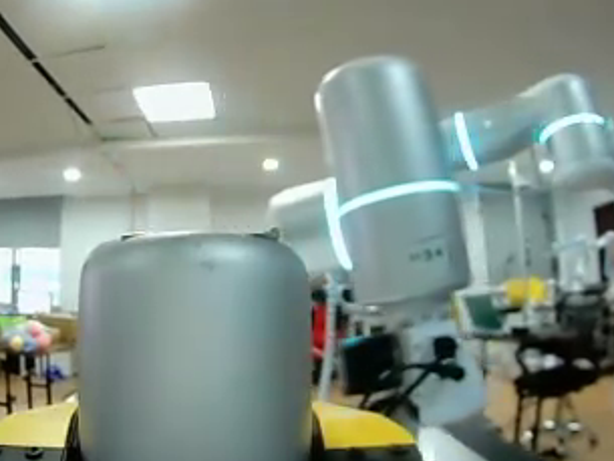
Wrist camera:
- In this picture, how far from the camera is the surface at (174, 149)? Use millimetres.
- Approx. 4101 millimetres.
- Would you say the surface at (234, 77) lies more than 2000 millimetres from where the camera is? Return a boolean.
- True
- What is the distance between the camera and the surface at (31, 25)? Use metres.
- Approx. 1.950 metres.
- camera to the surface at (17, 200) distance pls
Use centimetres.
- Approx. 467.2 centimetres.
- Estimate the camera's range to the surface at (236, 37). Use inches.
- Approx. 101.1 inches.
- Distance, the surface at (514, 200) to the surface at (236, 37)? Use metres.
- Approx. 4.011 metres.
